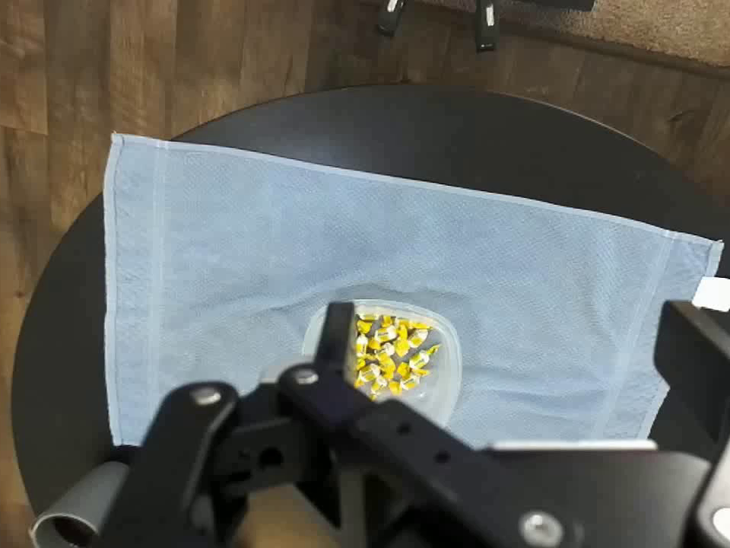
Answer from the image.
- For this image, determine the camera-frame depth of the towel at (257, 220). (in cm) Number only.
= 63.1
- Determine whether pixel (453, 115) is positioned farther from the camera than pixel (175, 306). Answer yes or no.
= No.
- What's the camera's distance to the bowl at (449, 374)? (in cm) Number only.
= 65.7
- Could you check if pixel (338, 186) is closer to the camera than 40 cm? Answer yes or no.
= No.
